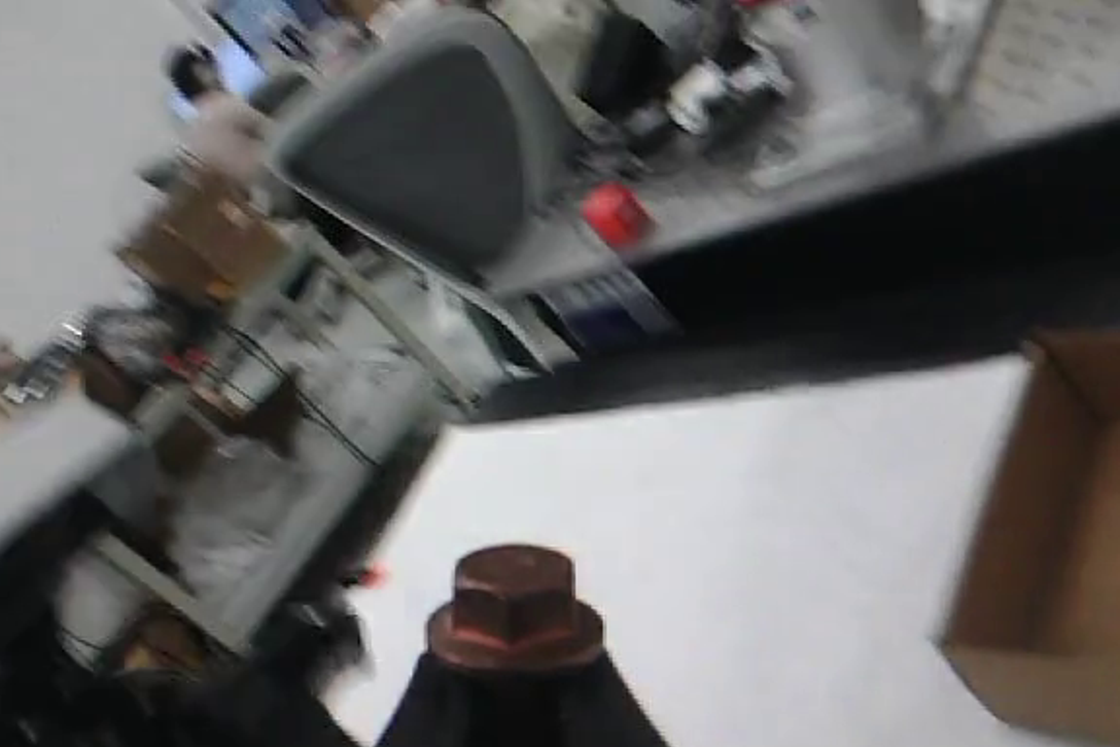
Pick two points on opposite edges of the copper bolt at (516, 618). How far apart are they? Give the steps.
Real size ≈ 1.3 cm
Edge pixels: (516, 545), (516, 672)
Apparent size = 672 − 545 = 127 px
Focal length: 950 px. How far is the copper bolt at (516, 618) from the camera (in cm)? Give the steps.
Depth = focal length × real size ÷ apparent size = 950 × 1.3 ÷ 127 = 9.7 cm
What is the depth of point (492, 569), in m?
0.10
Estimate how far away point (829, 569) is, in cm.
38.4
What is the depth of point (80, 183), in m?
2.47
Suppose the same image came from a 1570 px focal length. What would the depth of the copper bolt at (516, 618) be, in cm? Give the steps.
Depth = focal length × real size ÷ apparent size = 1570 × 1.3 ÷ 127 = 16.1 cm
